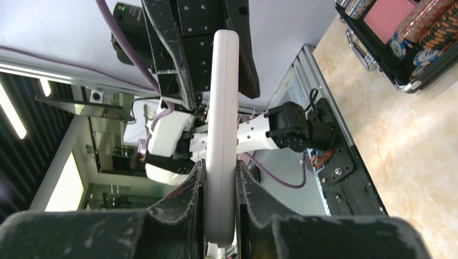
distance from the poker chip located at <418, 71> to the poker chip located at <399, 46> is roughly 53 millimetres
